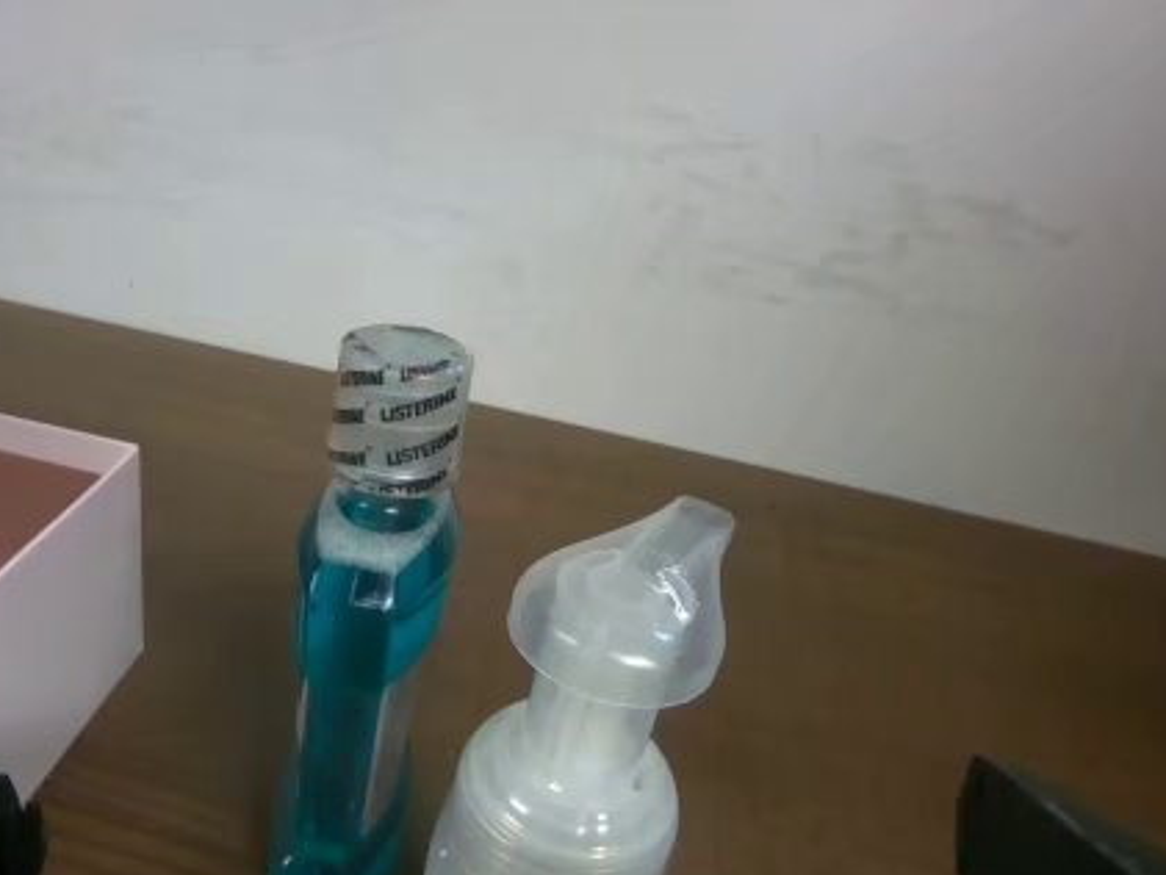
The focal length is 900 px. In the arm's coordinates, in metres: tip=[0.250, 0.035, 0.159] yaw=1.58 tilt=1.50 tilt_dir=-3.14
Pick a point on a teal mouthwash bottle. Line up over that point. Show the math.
Teal mouthwash bottle: pixel (383, 524)
Where the gripper would land: below the image
Gap right in the image ≈ -0.013 m
Gap up in the image ≈ 0.113 m
Image right, in the arm's axes = (cos(yaw), sin(yaw)) = (cos(1.58), sin(1.58)) = (-0.009, 1.000)
Image up, in the arm's axes = (-sin(yaw), cos(yaw)) = (-1.000, -0.009)
Move = gap right × image right + gap up × image up = -0.013 × (-0.009, 1.000) + 0.113 × (-1.000, -0.009) = (-0.113, -0.014) m
Target = tip + move = (0.250, 0.035) + (-0.113, -0.014) = (0.137, 0.021) m
Length of the move = √((-0.113)² + (-0.014)²) = 0.114 m
Lined up to begin with (within 0.02 m)? 0.114 ≥ 0.02, so no
